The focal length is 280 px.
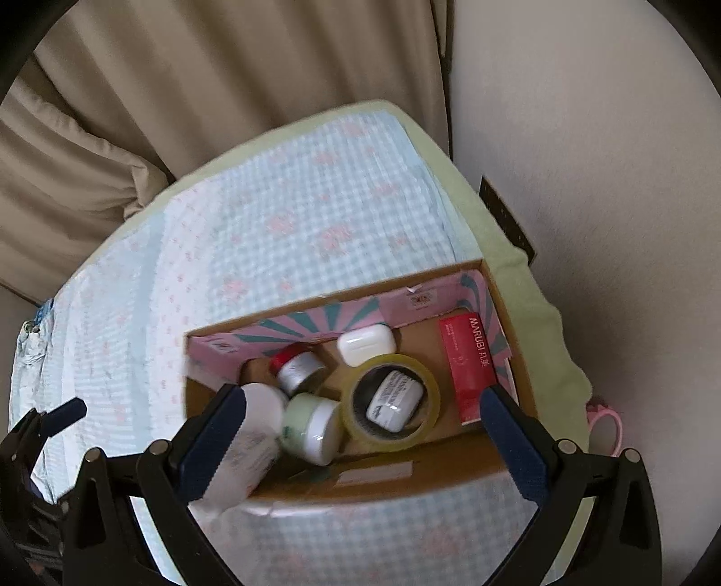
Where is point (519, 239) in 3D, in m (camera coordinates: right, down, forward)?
(0.351, -0.150, 0.533)

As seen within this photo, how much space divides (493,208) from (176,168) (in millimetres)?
879

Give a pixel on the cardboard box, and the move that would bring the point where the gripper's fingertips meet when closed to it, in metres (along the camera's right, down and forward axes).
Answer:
[450,469], offset (0.067, 0.087, 0.048)

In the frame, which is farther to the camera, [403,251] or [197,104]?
[197,104]

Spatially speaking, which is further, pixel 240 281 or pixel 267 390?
pixel 240 281

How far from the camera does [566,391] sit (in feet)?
0.81

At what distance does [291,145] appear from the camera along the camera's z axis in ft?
1.60

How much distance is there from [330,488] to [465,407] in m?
0.14

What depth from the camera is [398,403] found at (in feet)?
0.76

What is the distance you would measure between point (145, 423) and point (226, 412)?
0.45 meters

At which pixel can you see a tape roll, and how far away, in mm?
[430, 403], 232 mm

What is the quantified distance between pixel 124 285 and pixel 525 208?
91.1 centimetres

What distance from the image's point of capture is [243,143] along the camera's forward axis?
61.3 cm

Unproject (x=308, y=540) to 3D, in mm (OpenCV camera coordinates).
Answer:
(-62, 272, 234)

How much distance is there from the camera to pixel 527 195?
0.44 meters

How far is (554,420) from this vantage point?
0.24m

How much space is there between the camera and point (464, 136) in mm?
585

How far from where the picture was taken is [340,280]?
35.0 centimetres
